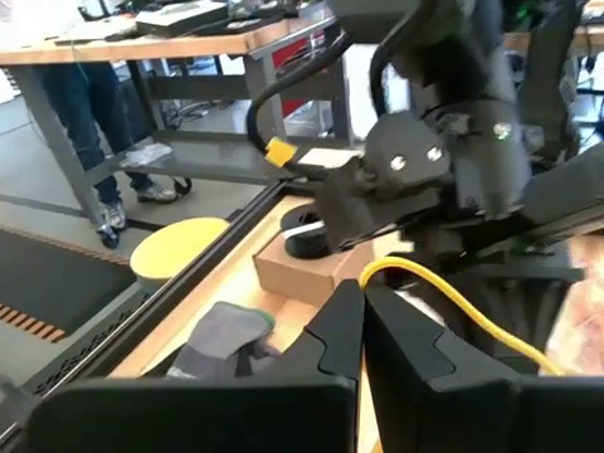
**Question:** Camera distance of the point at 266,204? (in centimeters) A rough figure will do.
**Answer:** 66 cm

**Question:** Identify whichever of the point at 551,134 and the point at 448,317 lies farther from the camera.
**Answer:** the point at 551,134

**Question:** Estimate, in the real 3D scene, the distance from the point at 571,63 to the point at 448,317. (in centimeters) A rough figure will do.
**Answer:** 39 cm

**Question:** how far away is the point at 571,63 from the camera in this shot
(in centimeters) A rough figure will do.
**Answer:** 43 cm

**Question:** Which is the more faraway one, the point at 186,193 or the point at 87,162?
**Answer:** the point at 186,193

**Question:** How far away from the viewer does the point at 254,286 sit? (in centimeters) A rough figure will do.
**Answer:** 51 cm

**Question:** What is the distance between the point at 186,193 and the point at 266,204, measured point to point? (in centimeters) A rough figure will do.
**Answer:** 209 cm

